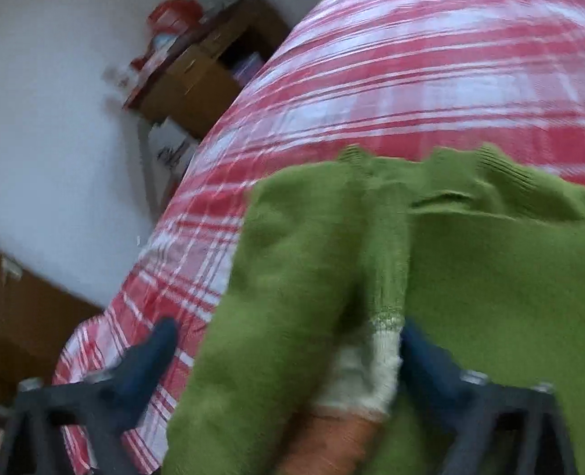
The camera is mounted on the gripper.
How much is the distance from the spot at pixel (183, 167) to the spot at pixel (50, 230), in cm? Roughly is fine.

Close to 99 centimetres.

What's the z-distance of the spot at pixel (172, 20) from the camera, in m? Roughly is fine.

1.34 metres or so.

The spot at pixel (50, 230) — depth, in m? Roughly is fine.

1.18 metres.

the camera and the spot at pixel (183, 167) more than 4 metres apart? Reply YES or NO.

NO.

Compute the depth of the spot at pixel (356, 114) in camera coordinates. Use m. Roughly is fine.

Estimated at 0.22 metres.

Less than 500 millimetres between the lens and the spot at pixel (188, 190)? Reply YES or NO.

YES.

